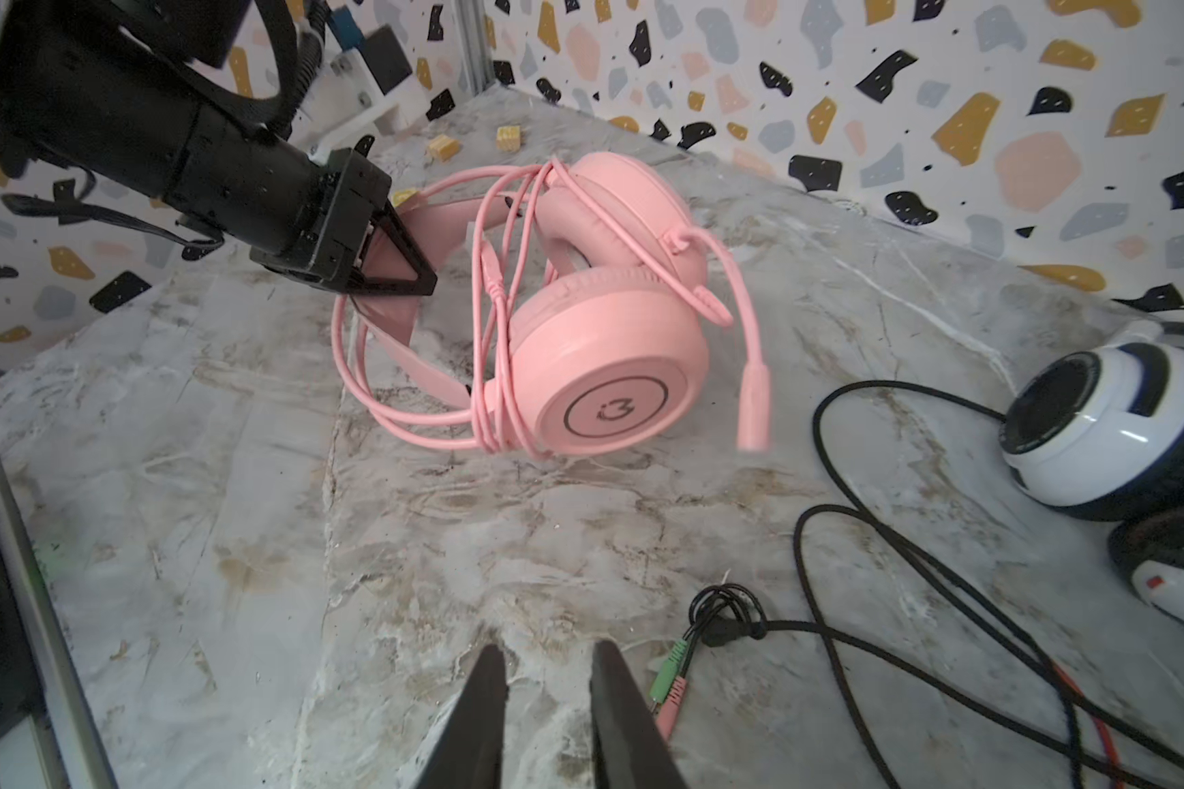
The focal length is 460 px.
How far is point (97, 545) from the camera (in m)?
0.340
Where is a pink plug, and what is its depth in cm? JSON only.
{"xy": [670, 710], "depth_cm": 24.9}
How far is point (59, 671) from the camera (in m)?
0.293
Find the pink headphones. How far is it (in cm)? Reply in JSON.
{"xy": [602, 350], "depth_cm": 19.3}
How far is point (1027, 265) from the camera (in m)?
0.434
